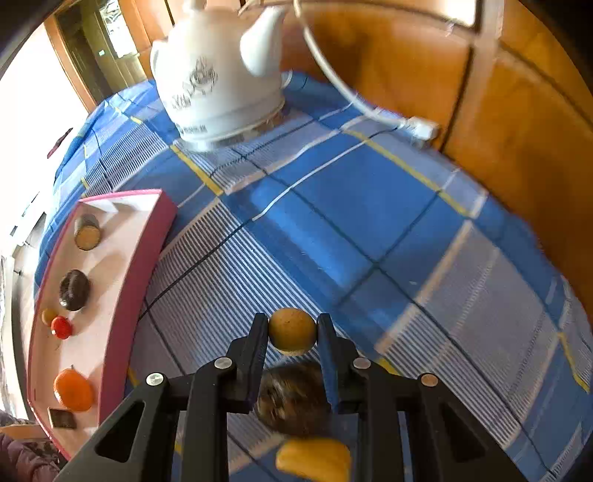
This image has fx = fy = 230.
(1) What distance is the white kettle at pixel <219, 74> from the camera at? I need it in inches. Return JSON.
Solution: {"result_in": 6.1}
(2) How far into the scene is the small tan fruit at pixel <292, 329>, counting from the camera? I need it in inches. Return JSON.
Solution: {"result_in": 4.3}
(3) What's the length of the vector from the white kettle at pixel <219, 74> to the small tan fruit at pixel <292, 329>? I need it in inches. Return JSON.
Solution: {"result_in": 8.9}
(4) For this image, is the pink tray at pixel <129, 289> less than 3 in away from the camera? Return JSON.
Solution: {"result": false}
(5) Of the surface at <268, 334> and the surface at <357, 129>, is the latter farther from the camera? Return JSON.
Solution: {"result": true}
